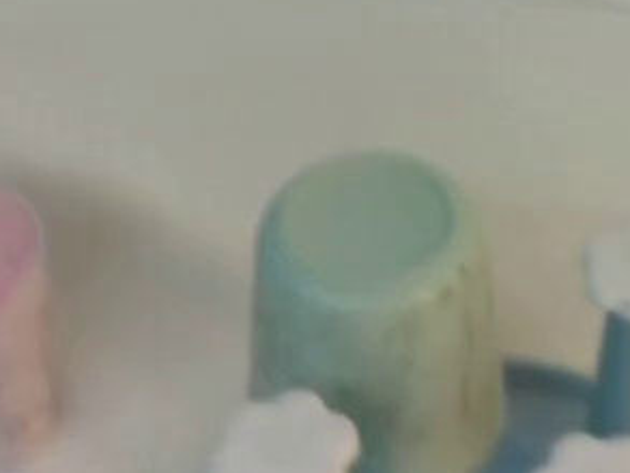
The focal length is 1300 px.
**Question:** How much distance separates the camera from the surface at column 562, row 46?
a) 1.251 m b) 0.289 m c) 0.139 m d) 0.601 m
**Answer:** d

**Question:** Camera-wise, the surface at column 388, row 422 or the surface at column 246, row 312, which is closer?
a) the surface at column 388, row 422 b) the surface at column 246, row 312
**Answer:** a

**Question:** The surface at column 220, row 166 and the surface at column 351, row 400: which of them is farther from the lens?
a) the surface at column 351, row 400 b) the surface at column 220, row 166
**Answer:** b

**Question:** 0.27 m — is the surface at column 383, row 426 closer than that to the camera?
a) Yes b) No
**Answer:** b

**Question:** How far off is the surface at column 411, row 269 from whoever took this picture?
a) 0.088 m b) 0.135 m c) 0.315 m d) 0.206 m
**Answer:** c

